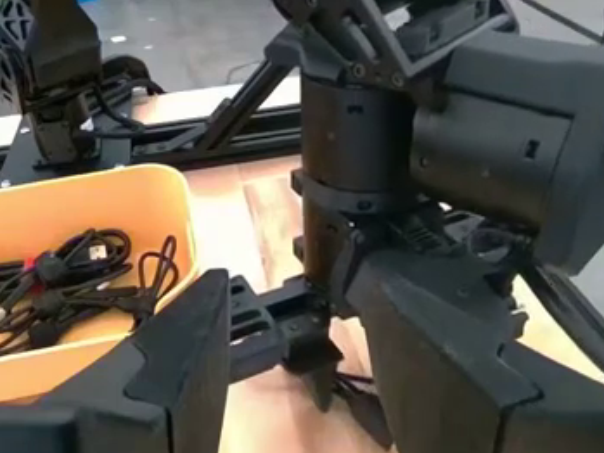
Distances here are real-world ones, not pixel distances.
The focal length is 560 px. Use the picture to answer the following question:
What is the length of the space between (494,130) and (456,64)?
0.028m

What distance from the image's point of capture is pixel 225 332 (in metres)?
0.092

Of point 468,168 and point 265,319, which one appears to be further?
point 265,319

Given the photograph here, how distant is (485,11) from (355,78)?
0.059 meters

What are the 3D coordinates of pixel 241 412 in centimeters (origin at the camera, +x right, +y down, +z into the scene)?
(-3.8, 11.3, 34.4)

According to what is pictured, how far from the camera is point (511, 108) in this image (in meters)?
0.186

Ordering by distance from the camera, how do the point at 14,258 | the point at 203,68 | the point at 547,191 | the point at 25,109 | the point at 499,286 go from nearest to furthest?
the point at 547,191, the point at 499,286, the point at 14,258, the point at 25,109, the point at 203,68

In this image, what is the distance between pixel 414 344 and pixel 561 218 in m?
0.115

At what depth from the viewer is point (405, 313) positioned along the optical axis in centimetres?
8.7

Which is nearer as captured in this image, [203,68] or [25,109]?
[25,109]

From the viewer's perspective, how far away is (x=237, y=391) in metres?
0.356

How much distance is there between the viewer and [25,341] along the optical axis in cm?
37.0

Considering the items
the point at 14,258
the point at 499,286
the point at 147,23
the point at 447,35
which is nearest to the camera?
the point at 447,35

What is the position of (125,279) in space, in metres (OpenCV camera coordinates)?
(-0.135, 0.040, 0.417)

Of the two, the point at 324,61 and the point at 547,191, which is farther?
the point at 324,61

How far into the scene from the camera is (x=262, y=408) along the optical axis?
34.7cm

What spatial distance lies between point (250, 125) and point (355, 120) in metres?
0.376

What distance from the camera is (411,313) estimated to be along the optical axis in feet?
0.283

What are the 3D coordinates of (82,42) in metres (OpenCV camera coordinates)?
(-0.188, -0.157, 0.455)

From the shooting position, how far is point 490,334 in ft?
0.264

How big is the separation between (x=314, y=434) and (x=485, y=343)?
27.9 cm

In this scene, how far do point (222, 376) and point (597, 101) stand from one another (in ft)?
0.461

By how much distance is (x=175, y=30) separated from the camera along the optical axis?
334.4 centimetres
